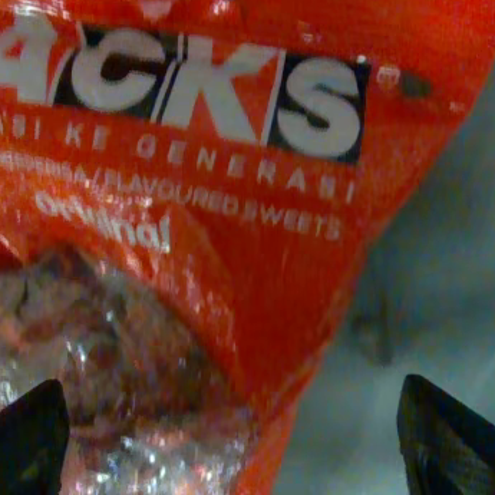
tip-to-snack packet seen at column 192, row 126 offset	6 millimeters left, 54 millimeters up and 9 millimeters forward
